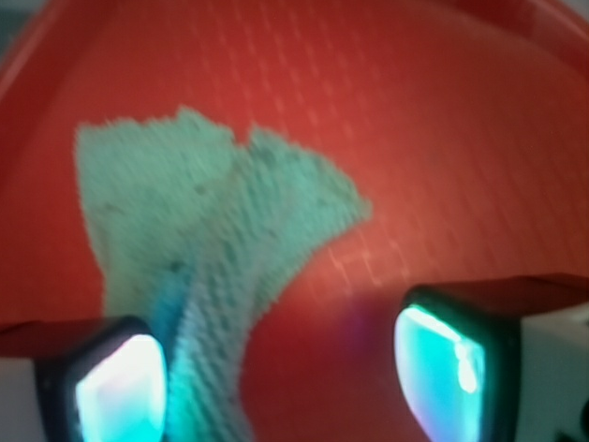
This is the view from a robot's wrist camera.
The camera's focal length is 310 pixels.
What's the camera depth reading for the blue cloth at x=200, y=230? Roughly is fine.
0.09m
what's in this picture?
A crumpled pale green-blue cloth lies on a red textured surface with raised edges, with two glowing gripper fingertips at the bottom.
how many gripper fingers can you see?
two
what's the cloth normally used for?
wiping or cleaning
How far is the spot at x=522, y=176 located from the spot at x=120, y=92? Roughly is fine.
0.13m
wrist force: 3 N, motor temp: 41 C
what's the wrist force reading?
3 N
